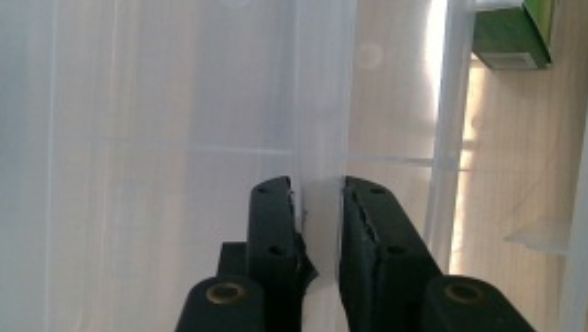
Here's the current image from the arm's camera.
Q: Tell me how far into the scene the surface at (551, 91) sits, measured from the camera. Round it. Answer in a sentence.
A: The depth at the surface at (551, 91) is 23 cm.
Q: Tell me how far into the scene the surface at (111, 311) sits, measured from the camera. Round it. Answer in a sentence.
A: The depth at the surface at (111, 311) is 23 cm.
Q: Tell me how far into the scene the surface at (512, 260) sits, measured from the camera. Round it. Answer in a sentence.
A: The depth at the surface at (512, 260) is 23 cm.
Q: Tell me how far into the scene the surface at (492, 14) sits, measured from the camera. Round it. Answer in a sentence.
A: The depth at the surface at (492, 14) is 16 cm.
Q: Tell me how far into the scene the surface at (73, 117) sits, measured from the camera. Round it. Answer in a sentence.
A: The depth at the surface at (73, 117) is 23 cm.
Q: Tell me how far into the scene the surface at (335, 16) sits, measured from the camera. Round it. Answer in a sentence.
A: The depth at the surface at (335, 16) is 10 cm.
